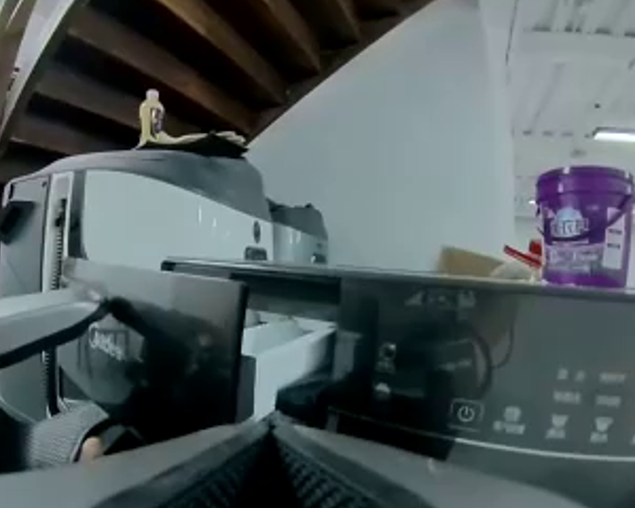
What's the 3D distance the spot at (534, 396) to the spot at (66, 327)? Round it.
approximately 25 cm
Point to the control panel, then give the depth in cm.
(545, 371), 16 cm
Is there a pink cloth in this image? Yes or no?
no
